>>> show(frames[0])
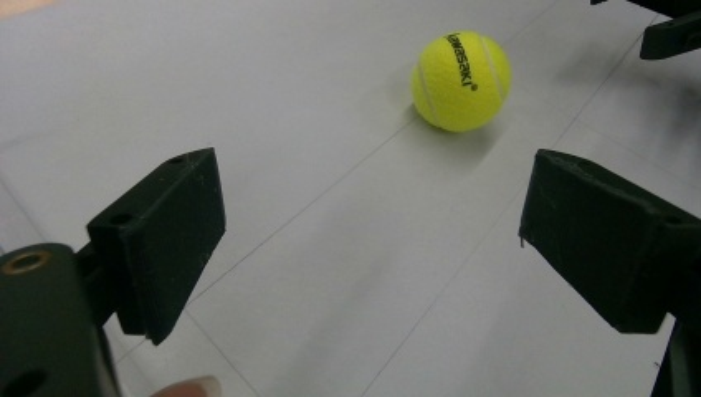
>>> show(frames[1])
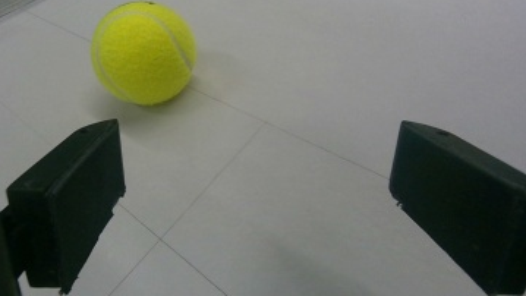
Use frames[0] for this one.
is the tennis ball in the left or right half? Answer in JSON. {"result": "right"}
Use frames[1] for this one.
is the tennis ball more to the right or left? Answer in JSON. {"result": "left"}
